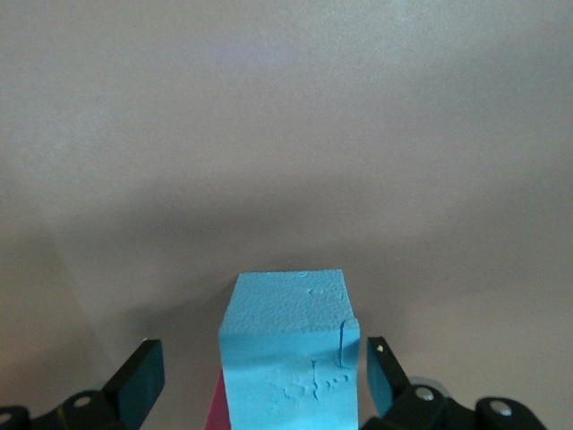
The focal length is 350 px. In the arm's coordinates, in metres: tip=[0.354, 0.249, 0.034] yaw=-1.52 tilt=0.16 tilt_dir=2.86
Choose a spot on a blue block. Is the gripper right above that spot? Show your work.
Blue block: at (289, 333)
Spot straight below the gripper: (265, 342)
Offset right in the picture: about 0.013 m
Offset up in the picture: about 0.018 m
Picture right, in the arm's axes = (cos(yaw), sin(yaw)) = (cos(-1.52), sin(-1.52)) = (0.051, -0.999)
Picture up, in the arm's axes = (-sin(yaw), cos(yaw)) = (0.999, 0.051)
Move = offset right * picture right + offset up * picture up = 0.013 * (0.051, -0.999) + 0.018 * (0.999, 0.051) = (0.019, -0.012) m
Target = tip + move = (0.354, 0.249) + (0.019, -0.012) = (0.373, 0.237) m
Distance to move = sqrt(0.019^2 + (-0.012)^2) = 0.022 m
Lined up (within 0.02 m)? 0.022 >= 0.02, so no
